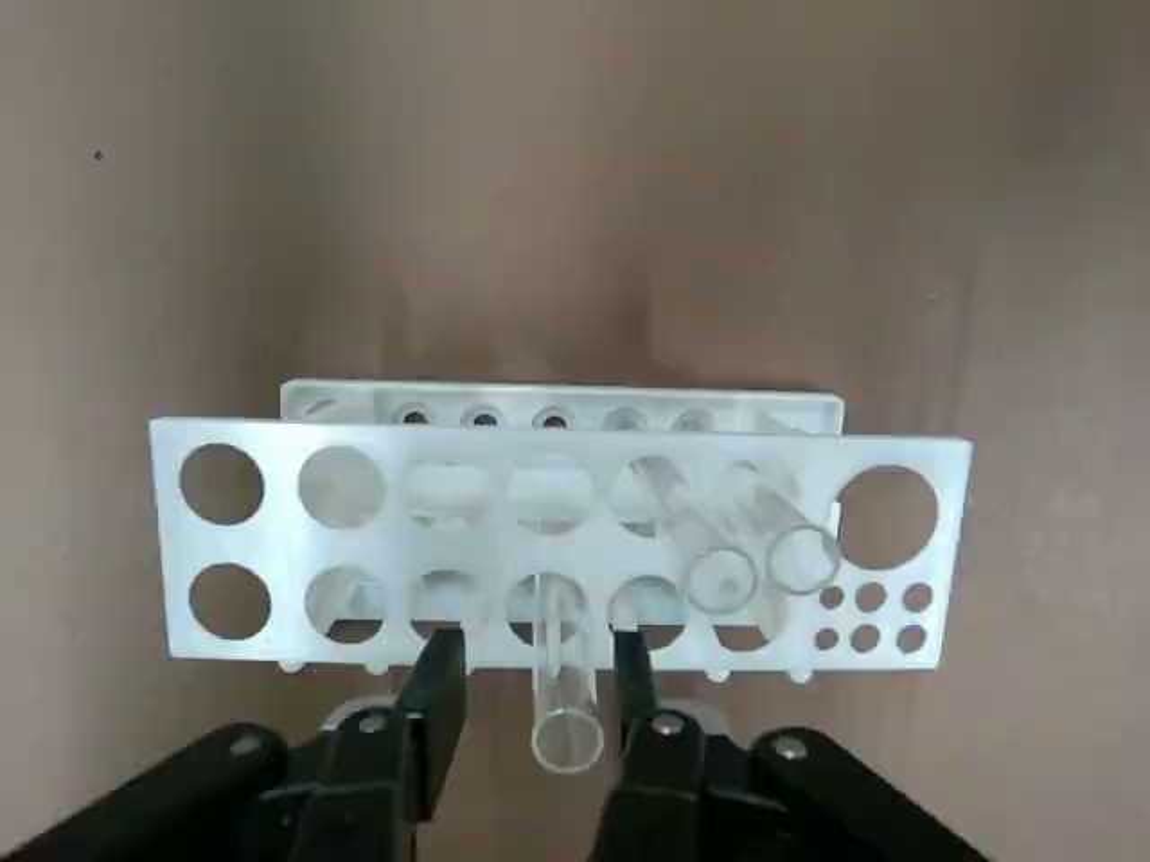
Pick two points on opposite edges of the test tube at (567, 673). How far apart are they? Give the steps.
Real span ≈ 1.4 cm
Edge pixels: (534, 673), (593, 673)
Span in pixels = 593 − 534 = 59 px
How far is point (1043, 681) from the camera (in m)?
0.310
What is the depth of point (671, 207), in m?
0.267
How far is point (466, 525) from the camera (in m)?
0.190
